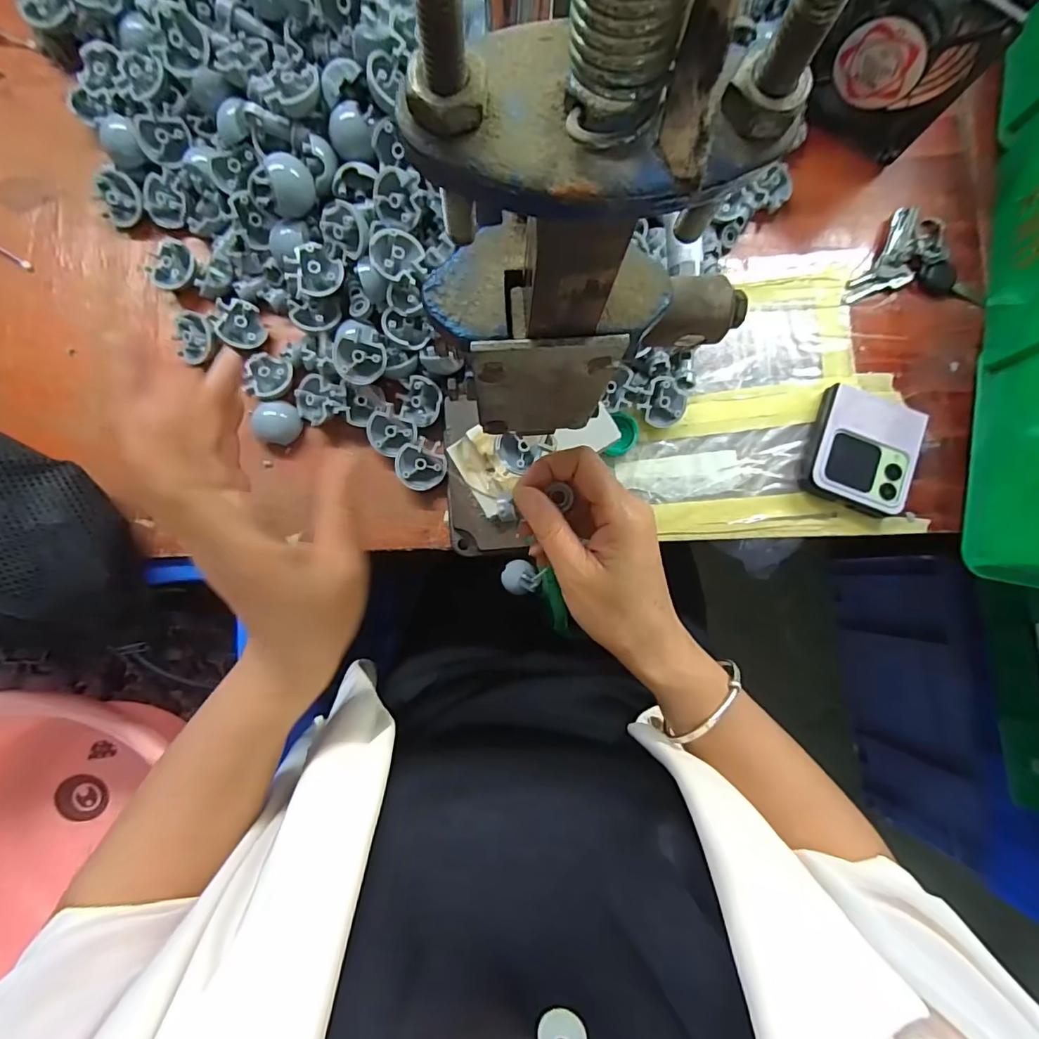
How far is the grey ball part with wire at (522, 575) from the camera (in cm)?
34.5
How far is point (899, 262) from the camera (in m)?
0.40
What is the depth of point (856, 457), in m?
0.38
